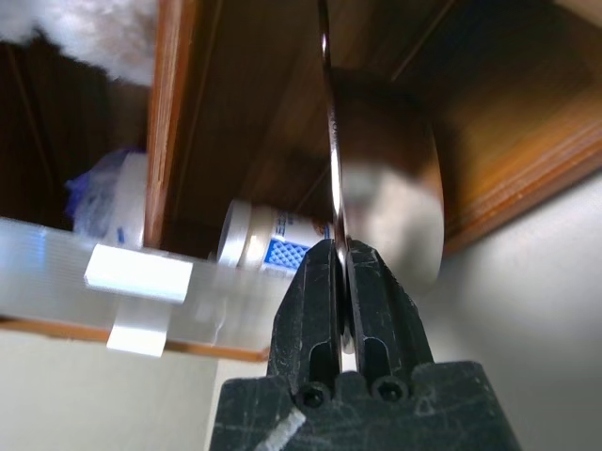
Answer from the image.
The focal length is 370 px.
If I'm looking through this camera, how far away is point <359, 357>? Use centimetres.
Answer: around 7.3 cm
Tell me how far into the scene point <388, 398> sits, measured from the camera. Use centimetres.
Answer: around 6.2 cm
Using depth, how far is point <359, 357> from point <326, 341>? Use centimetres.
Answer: around 0.8 cm
